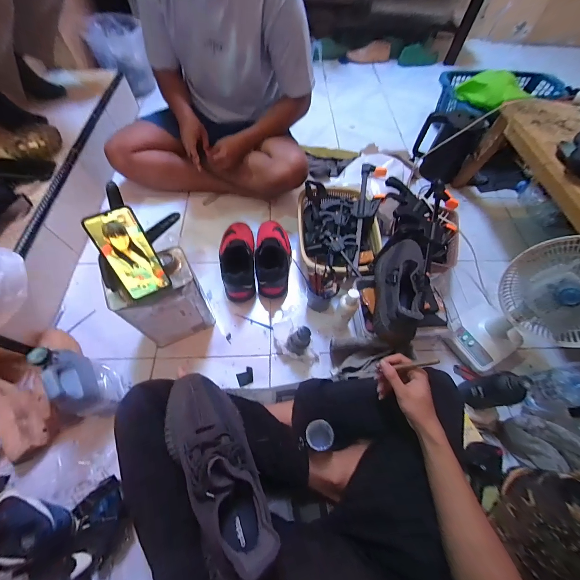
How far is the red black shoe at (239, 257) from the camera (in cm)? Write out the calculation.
Opposite edges: (236, 222), (238, 302)
True size across the line of sight ≈ 23.9 cm
Size in pixels = √((238 − 236)² + (302 − 222)²) = 80 px
Focal length ≈ 270 px
Distance = focal length × true size ÷ size in pixels = 270 × 23.9 ÷ 80 = 80.7 cm
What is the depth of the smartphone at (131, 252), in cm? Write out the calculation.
Opposite edges: (103, 212), (151, 294)
True size across the line of sight ≈ 17.4 cm
Size in pixels = √((151 − 103)² + (294 − 212)²) = 95 px
Distance = focal length × true size ÷ size in pixels = 270 × 17.4 ÷ 95 = 49.5 cm
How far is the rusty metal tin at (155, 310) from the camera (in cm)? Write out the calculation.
Opposite edges: (157, 252), (193, 334)
True size across the line of sight ≈ 21.5 cm
Size in pixels = √((193 − 157)² + (334 − 252)²) = 90 px
Distance = focal length × true size ÷ size in pixels = 270 × 21.5 ÷ 90 = 64.5 cm
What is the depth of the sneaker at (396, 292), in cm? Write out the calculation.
Opposite edges: (404, 238), (401, 346)
True size across the line of sight ≈ 26.3 cm
Size in pixels = √((404 − 401)² + (346 − 238)²) = 108 px
Distance = focal length × true size ÷ size in pixels = 270 × 26.3 ÷ 108 = 65.8 cm
